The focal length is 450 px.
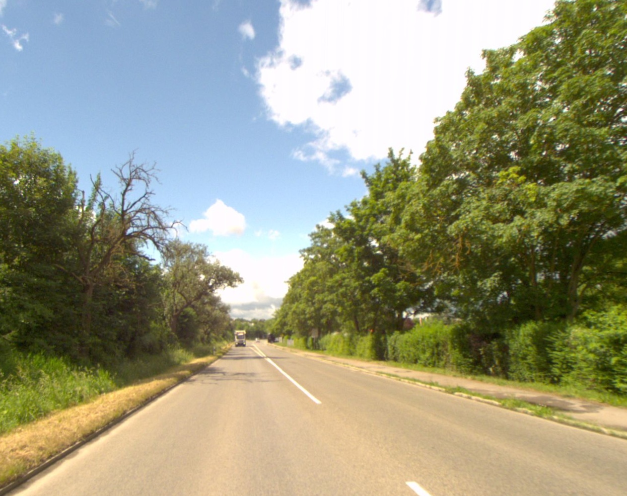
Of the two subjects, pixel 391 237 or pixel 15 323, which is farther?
pixel 391 237

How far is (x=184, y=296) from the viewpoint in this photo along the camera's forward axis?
38414 millimetres

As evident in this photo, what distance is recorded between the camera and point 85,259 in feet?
58.2

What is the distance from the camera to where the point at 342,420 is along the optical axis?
8682mm

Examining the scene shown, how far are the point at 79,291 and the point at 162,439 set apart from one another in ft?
39.9

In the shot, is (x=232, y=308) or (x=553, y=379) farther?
(x=232, y=308)

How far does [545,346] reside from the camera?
1563 centimetres

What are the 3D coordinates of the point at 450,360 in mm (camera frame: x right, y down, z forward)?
(6564, 5578, 22811)

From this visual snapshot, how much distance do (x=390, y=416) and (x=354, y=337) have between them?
32.7 metres

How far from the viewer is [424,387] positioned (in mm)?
15475

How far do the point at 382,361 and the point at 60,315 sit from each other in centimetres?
2244

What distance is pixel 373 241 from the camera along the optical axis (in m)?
34.9

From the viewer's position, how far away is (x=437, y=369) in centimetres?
2371

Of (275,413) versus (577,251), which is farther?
(577,251)

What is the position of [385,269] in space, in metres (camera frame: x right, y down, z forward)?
(4.34, 1.51, 30.17)

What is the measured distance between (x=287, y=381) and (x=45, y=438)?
1098 centimetres

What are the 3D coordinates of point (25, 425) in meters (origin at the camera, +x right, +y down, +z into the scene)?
(-5.67, 3.37, 7.69)

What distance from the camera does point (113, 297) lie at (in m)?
20.6

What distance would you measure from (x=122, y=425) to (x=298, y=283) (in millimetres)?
57475

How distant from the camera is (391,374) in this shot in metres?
20.7

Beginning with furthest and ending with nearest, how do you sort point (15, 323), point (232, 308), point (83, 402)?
1. point (232, 308)
2. point (15, 323)
3. point (83, 402)

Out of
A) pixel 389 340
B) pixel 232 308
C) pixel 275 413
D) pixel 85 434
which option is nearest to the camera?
pixel 85 434

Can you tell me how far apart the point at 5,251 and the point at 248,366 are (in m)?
14.9
